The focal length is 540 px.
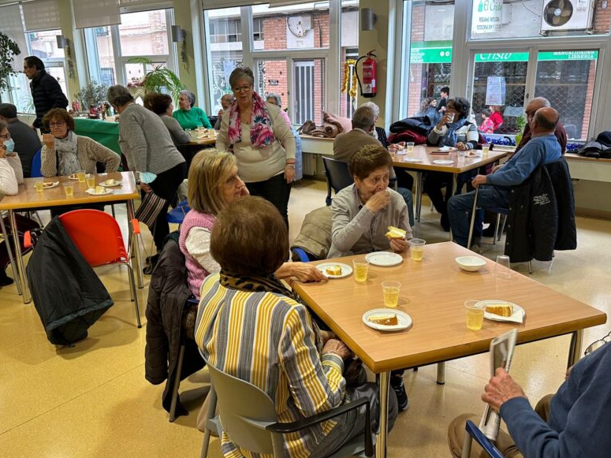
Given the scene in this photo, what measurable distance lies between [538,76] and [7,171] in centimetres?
520

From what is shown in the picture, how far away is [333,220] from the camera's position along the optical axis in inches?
104

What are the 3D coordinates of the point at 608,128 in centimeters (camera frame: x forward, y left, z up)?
(557, -304, 101)

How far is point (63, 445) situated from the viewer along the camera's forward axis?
226 centimetres

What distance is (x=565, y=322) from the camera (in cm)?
174

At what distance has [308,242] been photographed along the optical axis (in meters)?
2.73

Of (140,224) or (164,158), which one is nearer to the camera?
(164,158)

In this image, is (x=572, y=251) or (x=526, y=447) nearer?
(x=526, y=447)

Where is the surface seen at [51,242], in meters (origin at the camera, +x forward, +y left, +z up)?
(2.91, 1.40, -0.07)

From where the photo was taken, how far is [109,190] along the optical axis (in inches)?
144

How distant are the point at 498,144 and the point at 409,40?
1.67 meters

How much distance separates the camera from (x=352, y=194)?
2.64 metres

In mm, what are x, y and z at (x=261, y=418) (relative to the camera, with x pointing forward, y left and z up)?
(1384, 115, -494)

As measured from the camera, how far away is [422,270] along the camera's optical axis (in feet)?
7.32

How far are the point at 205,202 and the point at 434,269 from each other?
1002 millimetres

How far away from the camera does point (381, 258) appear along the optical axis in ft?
7.69

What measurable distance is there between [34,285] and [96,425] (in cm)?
93

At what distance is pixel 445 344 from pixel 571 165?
4533 mm

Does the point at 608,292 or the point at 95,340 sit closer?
the point at 95,340

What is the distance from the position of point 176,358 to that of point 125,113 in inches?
101

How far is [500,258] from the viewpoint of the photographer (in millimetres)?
2208

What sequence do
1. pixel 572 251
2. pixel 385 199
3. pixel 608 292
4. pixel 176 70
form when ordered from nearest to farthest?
pixel 385 199
pixel 608 292
pixel 572 251
pixel 176 70

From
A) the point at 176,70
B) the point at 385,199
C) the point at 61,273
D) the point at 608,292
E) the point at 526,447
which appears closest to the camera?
the point at 526,447
